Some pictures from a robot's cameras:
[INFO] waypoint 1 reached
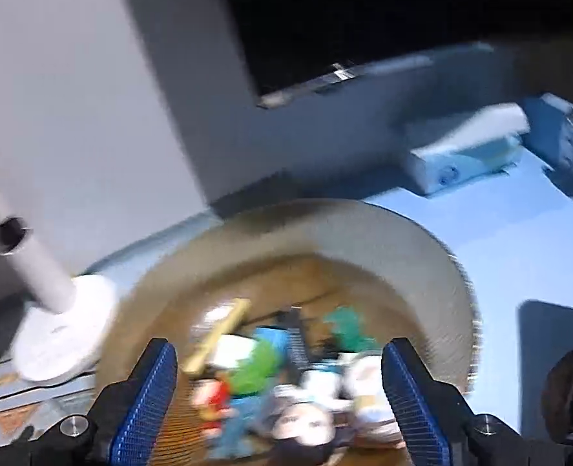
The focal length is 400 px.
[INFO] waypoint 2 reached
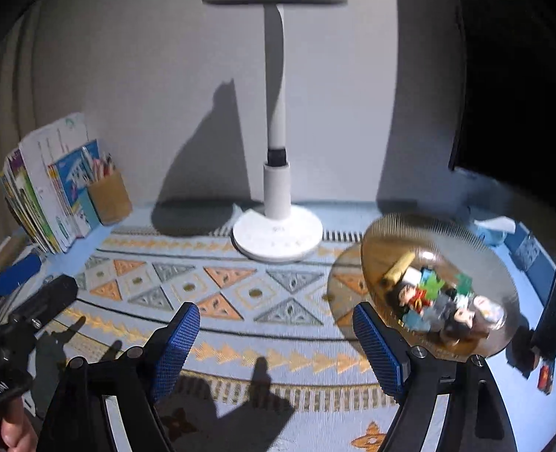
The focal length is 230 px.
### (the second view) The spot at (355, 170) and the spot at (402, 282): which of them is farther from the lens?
The more distant is the spot at (355, 170).

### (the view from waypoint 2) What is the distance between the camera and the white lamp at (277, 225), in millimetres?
It's about 399 mm away.

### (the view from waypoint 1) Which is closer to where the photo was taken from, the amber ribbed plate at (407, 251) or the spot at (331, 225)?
Looks like the amber ribbed plate at (407, 251).

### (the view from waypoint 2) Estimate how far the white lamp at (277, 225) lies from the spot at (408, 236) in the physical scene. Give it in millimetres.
About 232 mm.

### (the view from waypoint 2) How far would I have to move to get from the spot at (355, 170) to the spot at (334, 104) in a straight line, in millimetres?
The distance is about 137 mm.

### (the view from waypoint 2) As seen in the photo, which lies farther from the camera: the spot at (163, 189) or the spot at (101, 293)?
The more distant is the spot at (163, 189).

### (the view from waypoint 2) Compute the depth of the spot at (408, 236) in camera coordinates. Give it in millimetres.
The depth is 341 mm.

